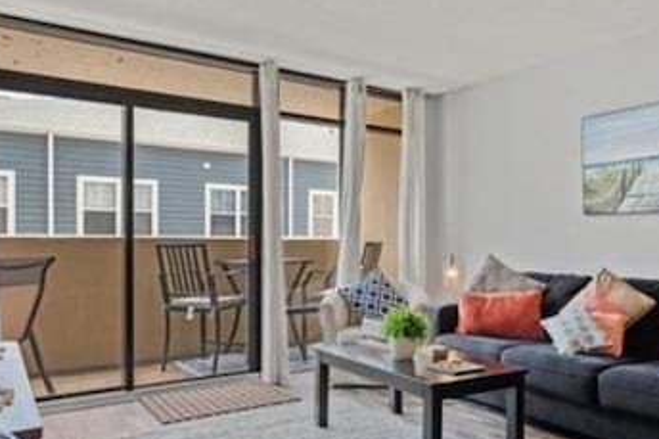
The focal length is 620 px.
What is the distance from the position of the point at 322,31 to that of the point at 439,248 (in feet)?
7.99

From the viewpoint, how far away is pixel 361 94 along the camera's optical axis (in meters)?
5.29

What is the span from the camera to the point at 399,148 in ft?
18.9

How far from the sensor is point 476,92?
5381 mm

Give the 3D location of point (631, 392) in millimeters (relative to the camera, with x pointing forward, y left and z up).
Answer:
(2823, -1444, -824)

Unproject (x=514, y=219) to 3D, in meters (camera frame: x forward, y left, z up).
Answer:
(4.93, -1.52, 0.00)

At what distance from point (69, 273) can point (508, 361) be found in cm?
315

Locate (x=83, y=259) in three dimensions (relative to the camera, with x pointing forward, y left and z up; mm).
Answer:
(4665, 1774, -297)

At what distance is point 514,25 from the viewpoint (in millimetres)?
3934

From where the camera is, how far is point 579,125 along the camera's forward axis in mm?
4393

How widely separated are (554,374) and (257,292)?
2.44 m

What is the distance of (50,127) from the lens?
439 cm

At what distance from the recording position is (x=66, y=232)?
4.55 metres

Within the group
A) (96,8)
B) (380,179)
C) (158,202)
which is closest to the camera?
(96,8)

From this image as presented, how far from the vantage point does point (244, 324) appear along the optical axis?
512cm

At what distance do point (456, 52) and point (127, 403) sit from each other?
3.38 m

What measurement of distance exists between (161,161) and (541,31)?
2.89 m

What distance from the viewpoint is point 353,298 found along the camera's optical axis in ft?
15.1

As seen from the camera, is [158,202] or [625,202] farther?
[158,202]

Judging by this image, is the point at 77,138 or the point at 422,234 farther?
the point at 422,234

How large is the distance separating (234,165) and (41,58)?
4.95 ft

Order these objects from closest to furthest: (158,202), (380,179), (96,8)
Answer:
1. (96,8)
2. (158,202)
3. (380,179)

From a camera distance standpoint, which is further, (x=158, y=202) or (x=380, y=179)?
(x=380, y=179)
